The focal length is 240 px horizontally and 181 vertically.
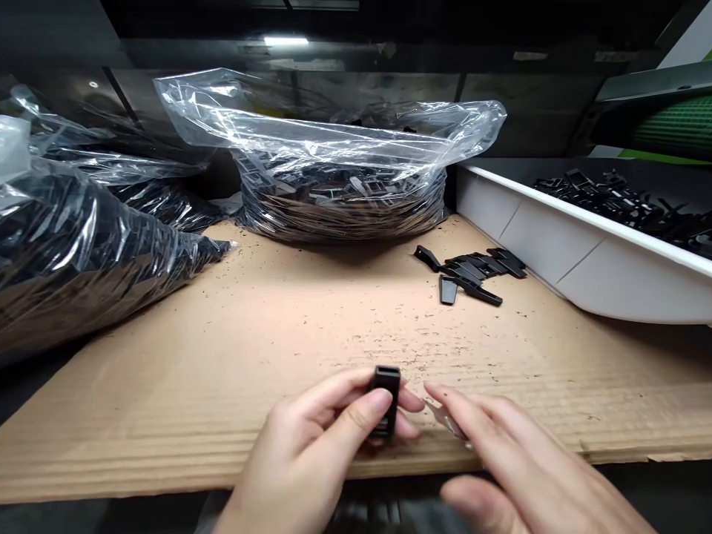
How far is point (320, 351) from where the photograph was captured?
0.681 ft

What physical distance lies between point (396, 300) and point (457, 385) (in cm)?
11.2

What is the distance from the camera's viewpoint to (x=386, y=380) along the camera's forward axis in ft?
0.432

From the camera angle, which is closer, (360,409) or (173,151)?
(360,409)

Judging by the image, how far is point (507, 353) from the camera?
21.0cm

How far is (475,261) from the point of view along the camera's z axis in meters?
0.320

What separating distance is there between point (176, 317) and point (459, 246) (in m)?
0.383

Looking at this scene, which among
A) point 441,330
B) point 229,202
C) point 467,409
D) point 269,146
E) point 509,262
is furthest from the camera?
point 229,202

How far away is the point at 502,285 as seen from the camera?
0.291 metres

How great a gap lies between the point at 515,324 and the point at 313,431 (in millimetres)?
221

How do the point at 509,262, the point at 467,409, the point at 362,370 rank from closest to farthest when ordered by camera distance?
the point at 467,409, the point at 362,370, the point at 509,262

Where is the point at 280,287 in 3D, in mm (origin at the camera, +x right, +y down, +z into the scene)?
(-90, 32, 278)

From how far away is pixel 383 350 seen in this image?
0.210 meters

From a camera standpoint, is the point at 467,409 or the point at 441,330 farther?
the point at 441,330

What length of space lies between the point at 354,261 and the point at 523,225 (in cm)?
23.0

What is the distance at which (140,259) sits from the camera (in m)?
0.207

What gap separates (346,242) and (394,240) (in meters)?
0.076

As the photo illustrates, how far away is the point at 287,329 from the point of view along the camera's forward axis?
0.745 ft

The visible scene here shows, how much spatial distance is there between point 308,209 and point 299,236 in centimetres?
8.7

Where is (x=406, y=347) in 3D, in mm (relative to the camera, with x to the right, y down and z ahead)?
(45, 96, 214)

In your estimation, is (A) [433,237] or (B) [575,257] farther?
(A) [433,237]

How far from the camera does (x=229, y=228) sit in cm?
40.4

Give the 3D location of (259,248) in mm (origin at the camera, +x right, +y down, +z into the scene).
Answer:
(-145, -36, 352)
